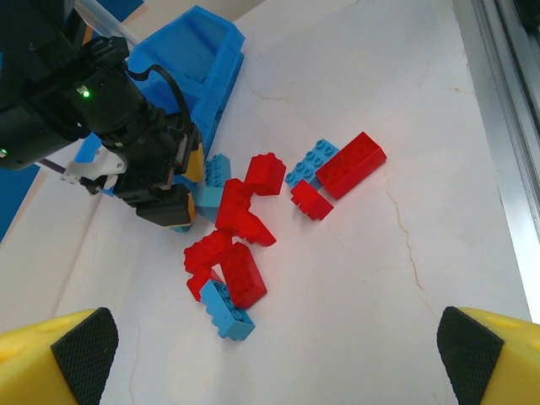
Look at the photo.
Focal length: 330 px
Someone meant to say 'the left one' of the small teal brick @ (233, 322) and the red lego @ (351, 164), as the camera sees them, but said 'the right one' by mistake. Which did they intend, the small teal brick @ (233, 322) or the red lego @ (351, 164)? the small teal brick
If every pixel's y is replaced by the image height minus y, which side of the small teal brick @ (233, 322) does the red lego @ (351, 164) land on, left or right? right
